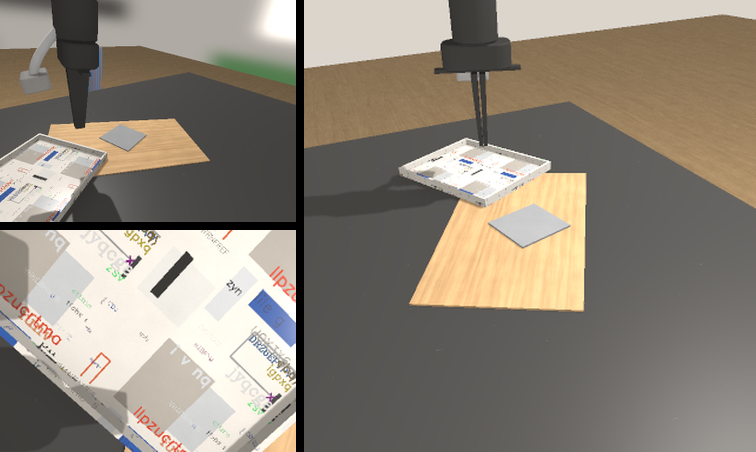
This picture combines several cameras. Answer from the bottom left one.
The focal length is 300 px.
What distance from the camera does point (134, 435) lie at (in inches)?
7.13

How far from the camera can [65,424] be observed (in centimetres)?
19.8

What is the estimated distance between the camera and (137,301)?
176mm

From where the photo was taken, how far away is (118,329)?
0.180 metres

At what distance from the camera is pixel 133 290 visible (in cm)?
17.6

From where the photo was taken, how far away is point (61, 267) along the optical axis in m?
0.181

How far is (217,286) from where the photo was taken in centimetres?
16.9
